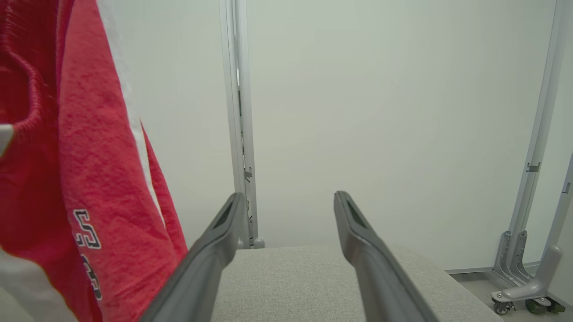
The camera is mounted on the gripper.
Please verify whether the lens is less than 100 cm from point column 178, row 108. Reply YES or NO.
YES.
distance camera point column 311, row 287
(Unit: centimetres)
36.4 cm.
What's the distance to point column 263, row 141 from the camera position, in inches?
28.6 in.
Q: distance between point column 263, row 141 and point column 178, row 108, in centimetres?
27.9 cm.
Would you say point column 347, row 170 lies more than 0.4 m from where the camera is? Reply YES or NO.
YES.
